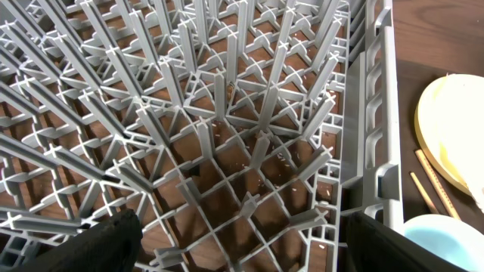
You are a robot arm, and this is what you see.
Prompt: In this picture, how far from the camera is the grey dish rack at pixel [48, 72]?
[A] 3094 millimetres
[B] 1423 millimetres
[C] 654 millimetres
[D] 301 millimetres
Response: D

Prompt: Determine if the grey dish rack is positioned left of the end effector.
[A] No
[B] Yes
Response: B

